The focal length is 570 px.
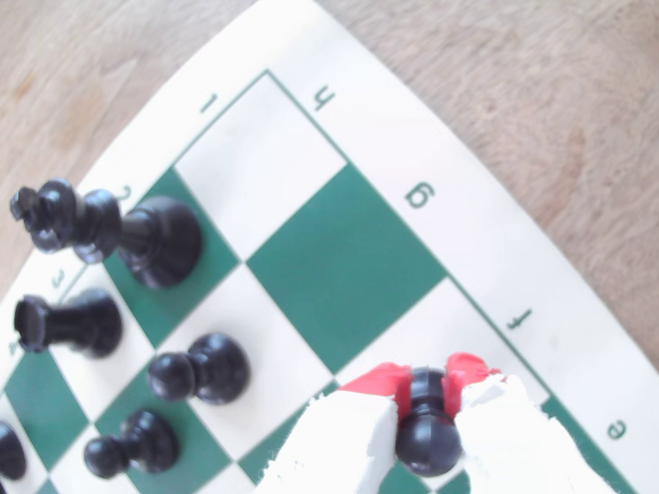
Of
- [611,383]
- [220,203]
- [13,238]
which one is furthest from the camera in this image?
[13,238]

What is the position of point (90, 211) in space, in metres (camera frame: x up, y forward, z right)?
(0.008, 0.113, -0.053)

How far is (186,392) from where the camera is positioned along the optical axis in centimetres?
11.9

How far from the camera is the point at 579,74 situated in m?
0.127

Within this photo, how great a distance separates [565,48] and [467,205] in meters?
0.051

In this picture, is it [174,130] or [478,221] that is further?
[174,130]

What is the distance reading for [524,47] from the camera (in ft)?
0.433

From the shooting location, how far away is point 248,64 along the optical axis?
0.499 ft

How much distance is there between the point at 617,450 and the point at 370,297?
0.072 m

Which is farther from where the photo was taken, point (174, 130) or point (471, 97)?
point (174, 130)

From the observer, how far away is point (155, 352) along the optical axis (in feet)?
0.491

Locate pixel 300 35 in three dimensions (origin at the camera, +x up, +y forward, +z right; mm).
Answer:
(59, 149, -9)

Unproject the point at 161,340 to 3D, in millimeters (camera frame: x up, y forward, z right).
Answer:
(-26, 149, -48)

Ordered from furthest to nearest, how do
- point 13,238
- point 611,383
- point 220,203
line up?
point 13,238 > point 220,203 > point 611,383

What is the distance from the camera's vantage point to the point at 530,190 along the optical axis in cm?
12.8

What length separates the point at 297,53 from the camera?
0.487ft

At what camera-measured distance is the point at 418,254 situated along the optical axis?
133 mm

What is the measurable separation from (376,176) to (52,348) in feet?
0.392

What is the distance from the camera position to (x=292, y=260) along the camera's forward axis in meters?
0.141

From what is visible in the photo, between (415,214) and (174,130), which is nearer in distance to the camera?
(415,214)

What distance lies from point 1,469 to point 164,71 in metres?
0.156

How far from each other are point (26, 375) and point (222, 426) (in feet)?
0.277

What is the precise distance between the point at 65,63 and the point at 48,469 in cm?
14.9
